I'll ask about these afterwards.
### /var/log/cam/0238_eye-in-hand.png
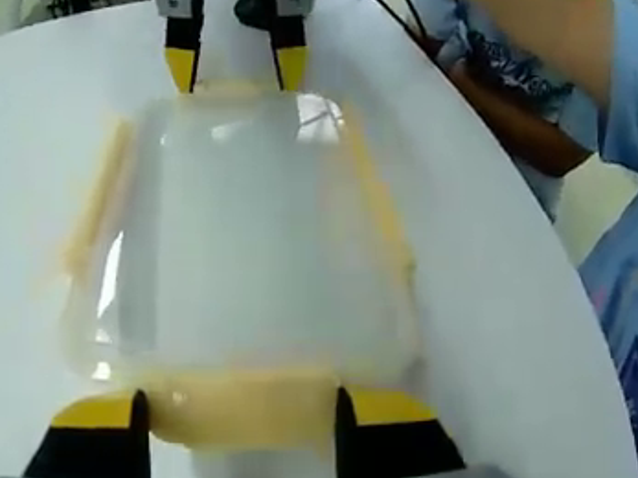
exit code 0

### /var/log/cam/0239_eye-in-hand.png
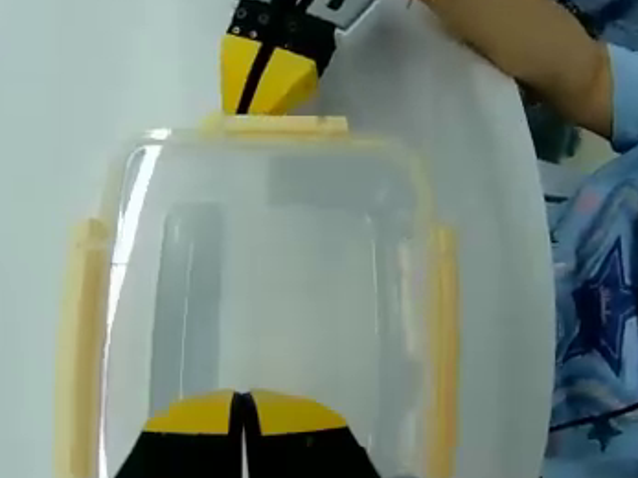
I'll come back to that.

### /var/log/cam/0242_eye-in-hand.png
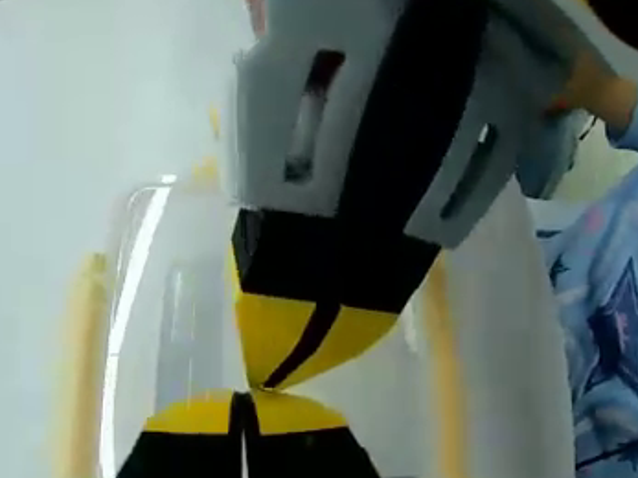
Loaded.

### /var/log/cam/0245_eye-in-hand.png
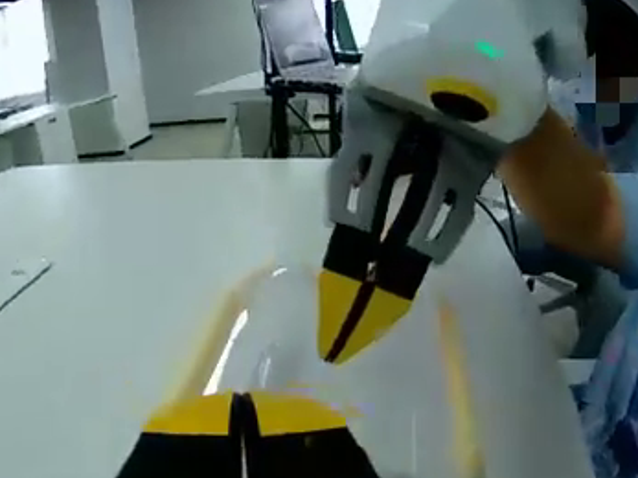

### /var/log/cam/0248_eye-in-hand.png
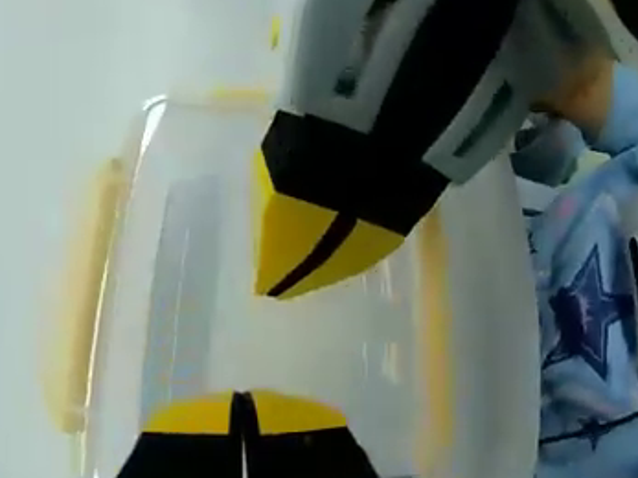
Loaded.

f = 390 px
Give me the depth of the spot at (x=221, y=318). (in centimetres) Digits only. 20.8
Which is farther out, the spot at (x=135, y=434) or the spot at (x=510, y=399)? spot at (x=510, y=399)
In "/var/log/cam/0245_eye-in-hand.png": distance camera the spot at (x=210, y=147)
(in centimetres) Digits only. 367.6
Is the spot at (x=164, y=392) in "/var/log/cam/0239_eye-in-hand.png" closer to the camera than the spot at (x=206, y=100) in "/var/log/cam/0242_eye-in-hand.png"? Yes
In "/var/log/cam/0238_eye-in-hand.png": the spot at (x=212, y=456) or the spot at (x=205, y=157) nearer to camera spot at (x=212, y=456)
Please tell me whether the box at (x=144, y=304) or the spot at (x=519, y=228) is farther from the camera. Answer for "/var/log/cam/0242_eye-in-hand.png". spot at (x=519, y=228)
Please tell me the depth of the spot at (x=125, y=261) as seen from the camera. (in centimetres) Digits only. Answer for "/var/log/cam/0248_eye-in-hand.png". 20.8
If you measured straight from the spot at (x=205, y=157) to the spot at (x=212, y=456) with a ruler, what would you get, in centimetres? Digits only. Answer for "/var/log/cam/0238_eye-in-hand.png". 17.0
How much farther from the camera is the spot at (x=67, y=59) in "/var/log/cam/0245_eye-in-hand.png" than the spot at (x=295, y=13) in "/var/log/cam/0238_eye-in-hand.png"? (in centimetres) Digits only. 316.1
